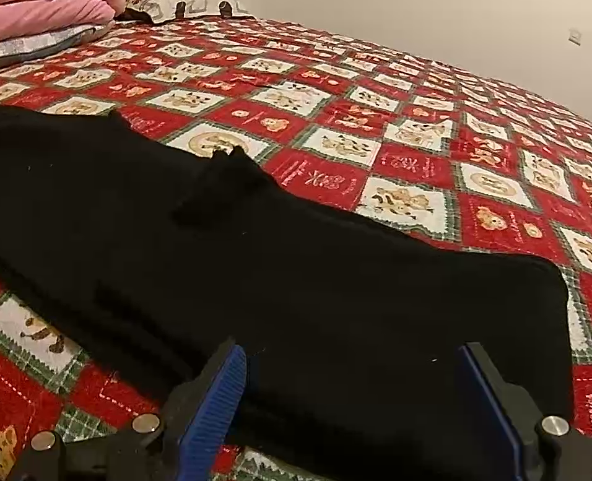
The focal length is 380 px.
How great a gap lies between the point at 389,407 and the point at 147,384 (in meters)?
0.10

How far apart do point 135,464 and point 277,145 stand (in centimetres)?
32.4

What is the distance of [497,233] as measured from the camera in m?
0.27

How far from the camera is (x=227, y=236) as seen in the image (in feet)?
0.68

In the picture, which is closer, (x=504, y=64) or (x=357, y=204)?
(x=357, y=204)

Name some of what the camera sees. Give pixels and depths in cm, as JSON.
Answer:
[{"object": "black pants", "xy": [245, 267], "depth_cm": 19.4}]

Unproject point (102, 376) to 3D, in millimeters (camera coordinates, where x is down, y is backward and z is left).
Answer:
(63, -156, 93)

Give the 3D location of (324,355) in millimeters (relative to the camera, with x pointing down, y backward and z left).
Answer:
(50, -161, -12)

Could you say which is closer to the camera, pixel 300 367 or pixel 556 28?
pixel 300 367

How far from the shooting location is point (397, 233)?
8.85 inches

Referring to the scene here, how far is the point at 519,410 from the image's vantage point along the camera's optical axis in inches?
2.80

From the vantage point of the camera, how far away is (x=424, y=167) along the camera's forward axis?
1.243ft

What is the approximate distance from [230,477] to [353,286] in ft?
0.36

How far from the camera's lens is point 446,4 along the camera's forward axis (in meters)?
1.83

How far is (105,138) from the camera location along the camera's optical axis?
0.27 m

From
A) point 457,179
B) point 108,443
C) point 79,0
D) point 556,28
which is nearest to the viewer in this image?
point 108,443

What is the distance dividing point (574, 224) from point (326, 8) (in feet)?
7.51

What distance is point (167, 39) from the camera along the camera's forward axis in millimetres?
725
